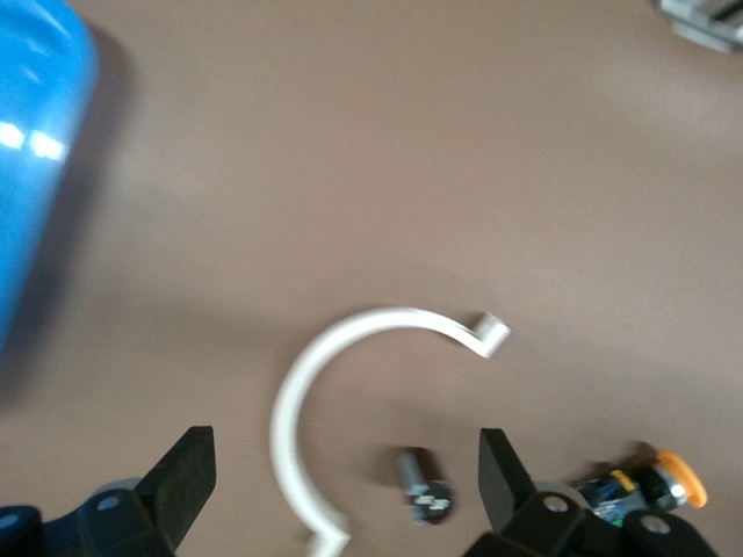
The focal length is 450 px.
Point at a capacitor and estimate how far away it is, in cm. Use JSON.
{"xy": [430, 493], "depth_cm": 26.8}
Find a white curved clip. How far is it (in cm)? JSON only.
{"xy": [329, 525], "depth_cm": 29.0}
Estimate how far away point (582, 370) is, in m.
0.318
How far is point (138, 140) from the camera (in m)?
0.285
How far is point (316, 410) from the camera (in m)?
0.304
